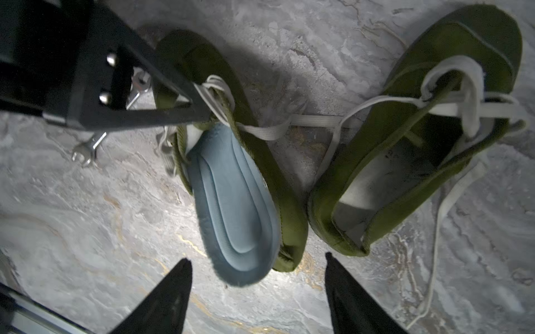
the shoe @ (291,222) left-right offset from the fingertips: Right 1 inch.
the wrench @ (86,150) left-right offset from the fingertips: Left 9 inches.
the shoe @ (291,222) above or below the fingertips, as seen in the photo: Above.
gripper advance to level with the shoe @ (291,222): 3 inches.
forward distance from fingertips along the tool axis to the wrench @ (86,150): 7 inches.
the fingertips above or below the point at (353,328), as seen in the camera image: Above.
